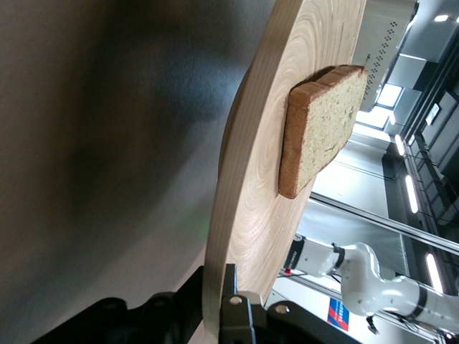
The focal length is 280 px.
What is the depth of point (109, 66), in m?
0.110
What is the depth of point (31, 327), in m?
0.119
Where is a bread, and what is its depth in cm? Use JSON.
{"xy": [324, 105], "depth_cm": 16.9}
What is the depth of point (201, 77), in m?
0.186
